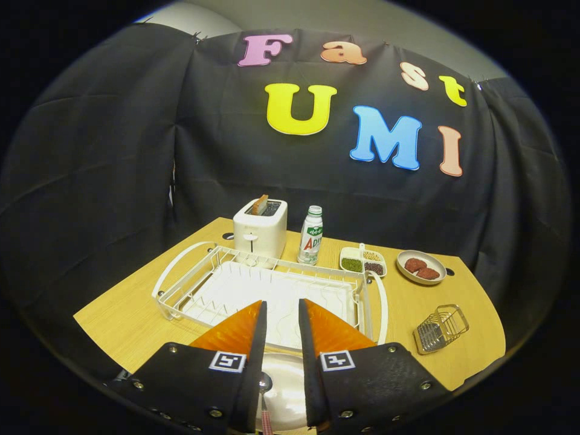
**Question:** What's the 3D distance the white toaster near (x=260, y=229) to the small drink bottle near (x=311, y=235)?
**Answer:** approximately 0.138 m

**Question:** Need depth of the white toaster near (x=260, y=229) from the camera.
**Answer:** approximately 0.458 m

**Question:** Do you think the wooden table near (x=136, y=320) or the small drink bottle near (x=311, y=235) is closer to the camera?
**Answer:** the wooden table

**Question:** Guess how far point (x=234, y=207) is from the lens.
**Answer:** approximately 0.910 m

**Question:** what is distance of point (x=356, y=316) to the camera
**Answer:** approximately 0.349 m

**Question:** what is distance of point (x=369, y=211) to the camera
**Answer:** approximately 0.855 m

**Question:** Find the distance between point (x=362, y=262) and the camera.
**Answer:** approximately 0.563 m

